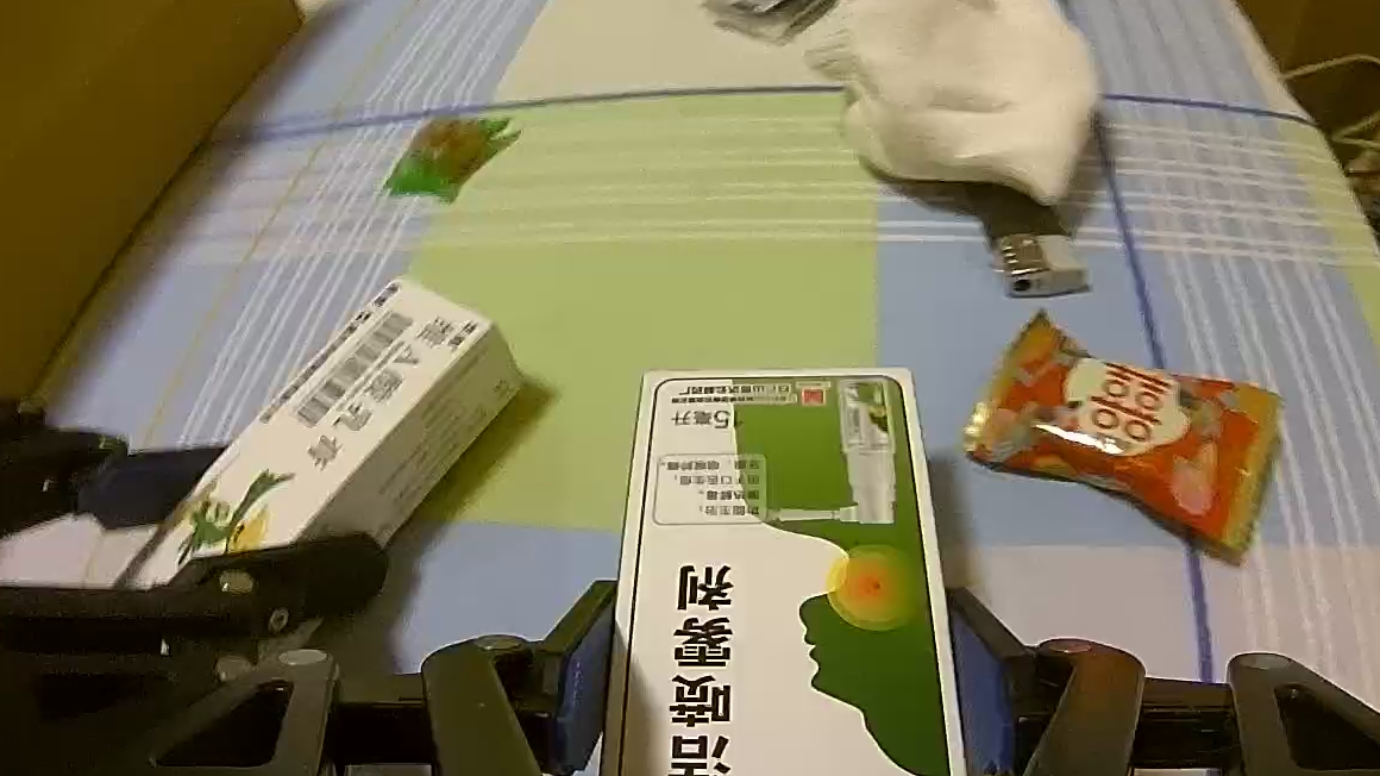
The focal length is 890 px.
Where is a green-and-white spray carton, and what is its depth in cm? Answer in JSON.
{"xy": [784, 593], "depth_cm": 13.0}
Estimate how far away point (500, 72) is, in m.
0.331
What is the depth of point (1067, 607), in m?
0.183
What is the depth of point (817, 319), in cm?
24.0
